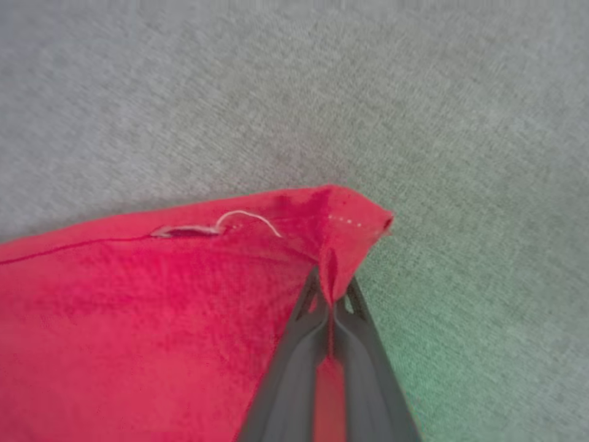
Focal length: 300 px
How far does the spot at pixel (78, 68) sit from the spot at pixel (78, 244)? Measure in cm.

Estimated: 7.7 cm.

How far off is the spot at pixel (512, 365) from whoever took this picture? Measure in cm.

12.4 cm.

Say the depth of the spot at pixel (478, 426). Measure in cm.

The depth is 12.4 cm.

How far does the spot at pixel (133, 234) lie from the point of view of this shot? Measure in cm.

Close to 12.9 cm.

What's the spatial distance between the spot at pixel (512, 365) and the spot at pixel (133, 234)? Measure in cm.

About 17.3 cm, straight-line.

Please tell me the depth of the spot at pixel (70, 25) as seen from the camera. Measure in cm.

That's 13.8 cm.

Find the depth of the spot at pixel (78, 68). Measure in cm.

That's 13.7 cm.

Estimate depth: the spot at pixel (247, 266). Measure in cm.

Maybe 12.5 cm.

